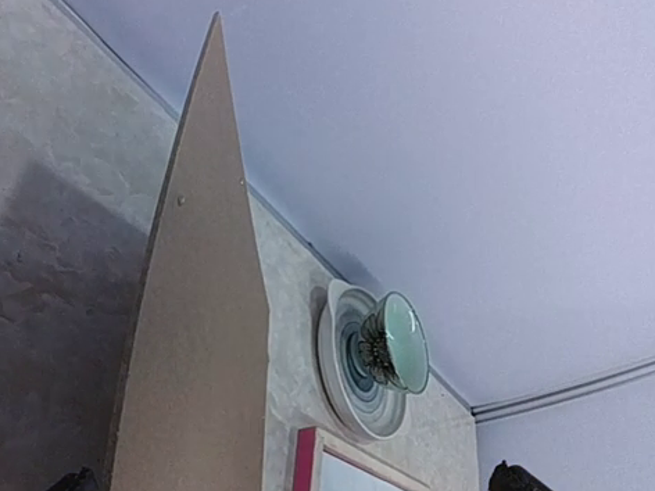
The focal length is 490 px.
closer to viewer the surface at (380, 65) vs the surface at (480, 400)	the surface at (380, 65)
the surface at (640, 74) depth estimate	39.3 cm
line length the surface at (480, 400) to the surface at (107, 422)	87.8 cm
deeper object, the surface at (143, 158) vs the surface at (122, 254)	the surface at (143, 158)
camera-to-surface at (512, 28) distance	37.6 cm
